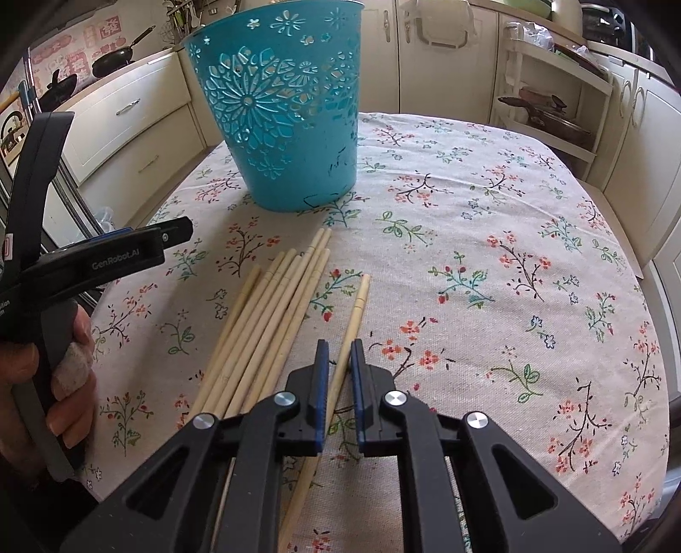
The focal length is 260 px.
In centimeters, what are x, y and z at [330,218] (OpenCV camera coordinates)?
(-0.8, -5.0, 19.3)

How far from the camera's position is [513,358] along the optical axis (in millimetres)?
113

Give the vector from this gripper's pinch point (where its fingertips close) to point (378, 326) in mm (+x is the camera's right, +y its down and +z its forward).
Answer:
(19, -14, 7)

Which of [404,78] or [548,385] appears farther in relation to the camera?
[404,78]

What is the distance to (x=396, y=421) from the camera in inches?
2.79

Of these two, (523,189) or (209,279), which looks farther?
(523,189)

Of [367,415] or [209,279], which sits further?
[209,279]

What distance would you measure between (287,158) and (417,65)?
0.932 meters

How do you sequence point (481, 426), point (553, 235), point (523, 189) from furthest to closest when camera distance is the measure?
point (523, 189)
point (553, 235)
point (481, 426)

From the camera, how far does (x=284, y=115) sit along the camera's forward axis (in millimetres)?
131

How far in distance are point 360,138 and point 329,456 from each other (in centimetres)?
30.6

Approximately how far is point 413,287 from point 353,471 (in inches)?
4.10

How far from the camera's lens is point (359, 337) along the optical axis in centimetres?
13.4

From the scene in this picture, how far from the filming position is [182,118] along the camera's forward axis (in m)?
0.991

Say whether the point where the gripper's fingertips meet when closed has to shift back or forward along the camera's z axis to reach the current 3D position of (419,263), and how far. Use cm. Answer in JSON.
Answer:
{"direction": "forward", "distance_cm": 3.0}

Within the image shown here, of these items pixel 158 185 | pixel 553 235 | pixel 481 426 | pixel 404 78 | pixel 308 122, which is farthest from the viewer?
pixel 158 185

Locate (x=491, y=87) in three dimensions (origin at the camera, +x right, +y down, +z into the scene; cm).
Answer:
(55.2, -72.1, 62.6)

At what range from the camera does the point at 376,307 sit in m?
0.143

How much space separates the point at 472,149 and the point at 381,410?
29.5 centimetres

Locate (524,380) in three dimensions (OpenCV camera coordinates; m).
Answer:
(0.095, 0.049, 0.104)

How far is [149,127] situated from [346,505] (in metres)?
1.443

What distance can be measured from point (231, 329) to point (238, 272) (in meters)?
0.045

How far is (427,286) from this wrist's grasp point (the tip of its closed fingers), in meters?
0.064

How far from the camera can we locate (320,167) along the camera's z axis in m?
0.174

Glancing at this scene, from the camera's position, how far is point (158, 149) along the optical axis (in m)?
0.937

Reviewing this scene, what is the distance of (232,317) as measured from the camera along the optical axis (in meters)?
0.145

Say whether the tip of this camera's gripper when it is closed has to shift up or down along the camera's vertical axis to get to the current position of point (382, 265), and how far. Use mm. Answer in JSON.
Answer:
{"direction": "up", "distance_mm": 49}
